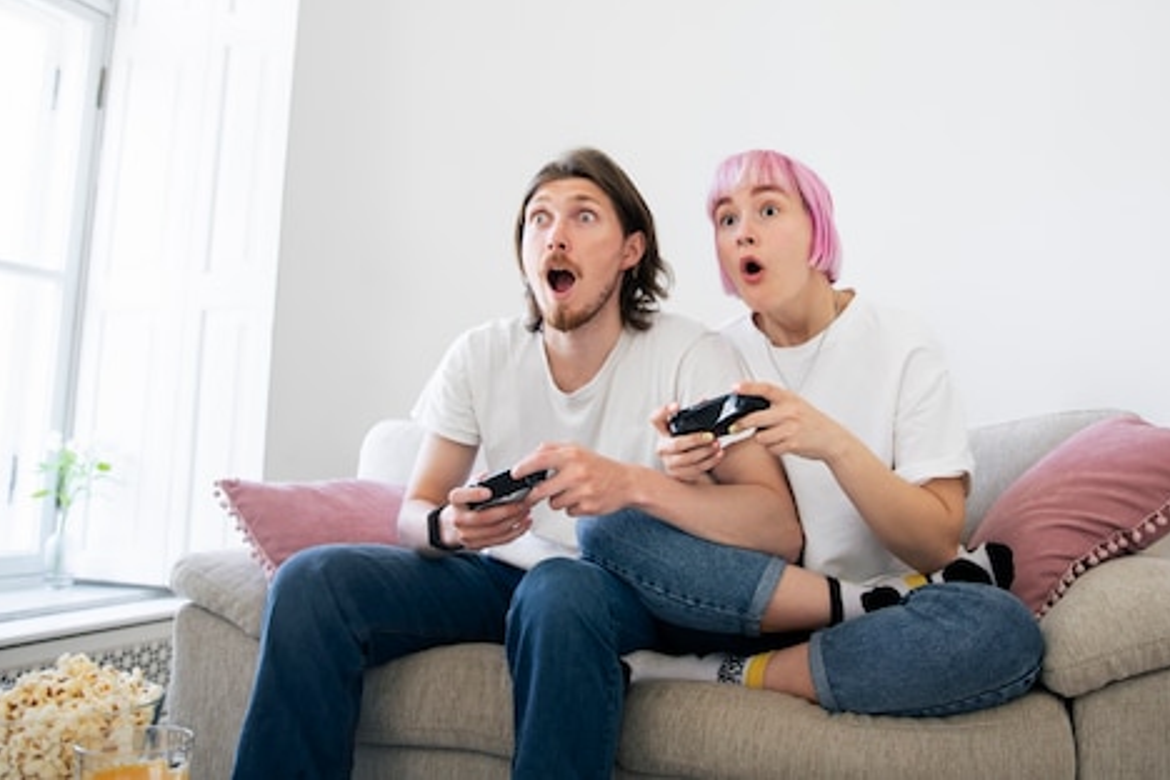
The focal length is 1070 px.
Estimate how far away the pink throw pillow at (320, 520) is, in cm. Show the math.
Edge pixels: (214, 490), (403, 492)
True size ≈ 30.1 cm
Size in pixels = sqrt((403 - 214)^2 + (492 - 490)^2) = 189 px
Depth = focal length * true size / size in pixels = 1070 * 30.1 / 189 = 170.4 cm
